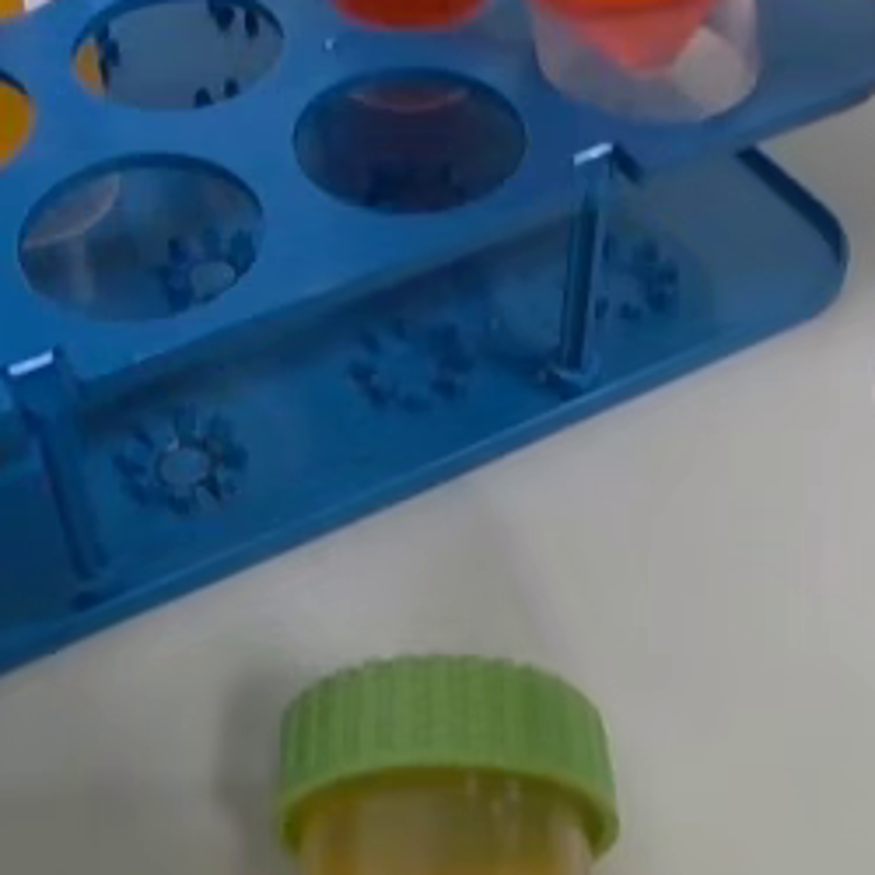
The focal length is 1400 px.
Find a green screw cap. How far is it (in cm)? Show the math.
Pixel: (393, 715)
Opposite edges: (286, 750), (608, 757)
Span in pixels = sqrt((608 - 286)^2 + (757 - 750)^2) = 322 px
True span: about 3.5 cm
Depth = focal length * true span / span in pixels = 1400 * 3.5 / 322 = 15.2 cm
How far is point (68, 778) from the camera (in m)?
0.163
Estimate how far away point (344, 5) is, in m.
0.205
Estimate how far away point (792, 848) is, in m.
0.150
